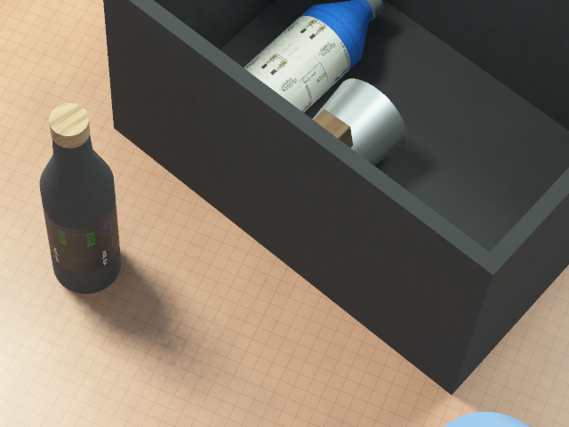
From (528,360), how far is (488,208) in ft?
0.499

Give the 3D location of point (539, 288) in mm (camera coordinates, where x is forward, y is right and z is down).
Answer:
(1375, 221, 65)

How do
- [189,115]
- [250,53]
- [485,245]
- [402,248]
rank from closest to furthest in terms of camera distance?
[402,248] < [189,115] < [485,245] < [250,53]

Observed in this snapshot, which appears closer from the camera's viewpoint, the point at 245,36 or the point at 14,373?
the point at 14,373

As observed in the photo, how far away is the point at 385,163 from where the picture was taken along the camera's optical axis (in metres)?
1.466

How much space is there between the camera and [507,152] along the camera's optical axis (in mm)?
1479

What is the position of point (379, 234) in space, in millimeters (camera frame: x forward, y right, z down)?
(1248, 74, 16)

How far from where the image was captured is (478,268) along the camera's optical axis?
1.174 metres

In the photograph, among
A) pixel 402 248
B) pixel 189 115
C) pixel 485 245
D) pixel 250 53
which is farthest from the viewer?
pixel 250 53

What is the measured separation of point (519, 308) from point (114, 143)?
0.402 meters

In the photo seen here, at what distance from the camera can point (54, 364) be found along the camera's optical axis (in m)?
1.353

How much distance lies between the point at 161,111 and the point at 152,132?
48 mm

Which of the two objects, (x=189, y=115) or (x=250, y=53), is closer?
(x=189, y=115)

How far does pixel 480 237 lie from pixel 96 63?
1.310ft

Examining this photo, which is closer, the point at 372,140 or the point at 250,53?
the point at 372,140

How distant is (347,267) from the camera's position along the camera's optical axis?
4.358 ft

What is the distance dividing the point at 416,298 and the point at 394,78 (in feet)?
1.009

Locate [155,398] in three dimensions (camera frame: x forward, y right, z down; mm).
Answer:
(1341, -109, 156)

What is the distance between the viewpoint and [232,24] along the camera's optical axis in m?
1.509

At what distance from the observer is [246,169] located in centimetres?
133.6

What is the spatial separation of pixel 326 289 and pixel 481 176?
19.2cm

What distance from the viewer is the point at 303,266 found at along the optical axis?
1.388 metres

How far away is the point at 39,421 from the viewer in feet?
4.351
